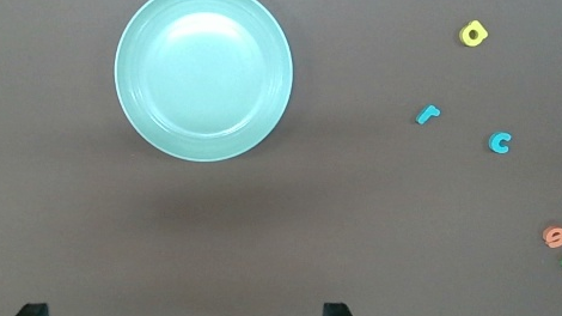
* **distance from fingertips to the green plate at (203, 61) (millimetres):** 397
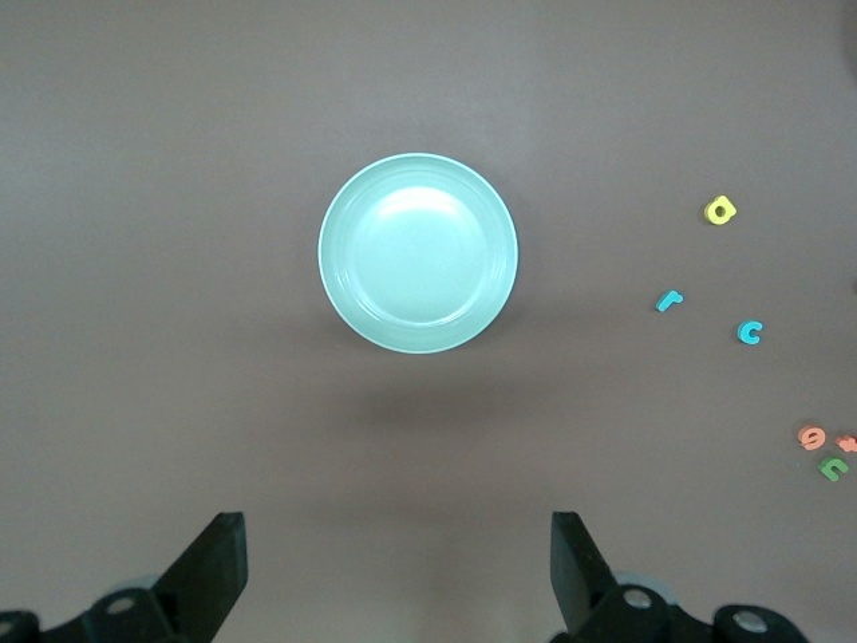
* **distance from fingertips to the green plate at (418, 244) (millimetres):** 396
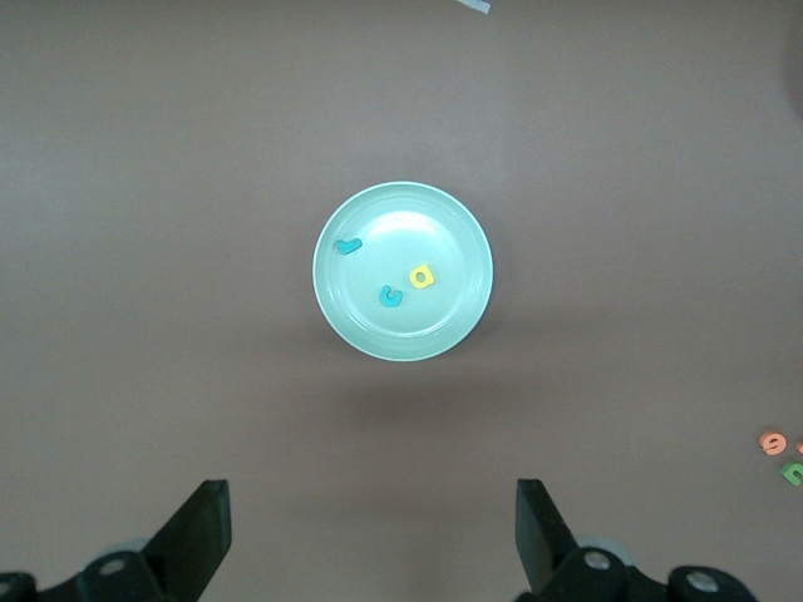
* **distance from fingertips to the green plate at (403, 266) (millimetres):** 403
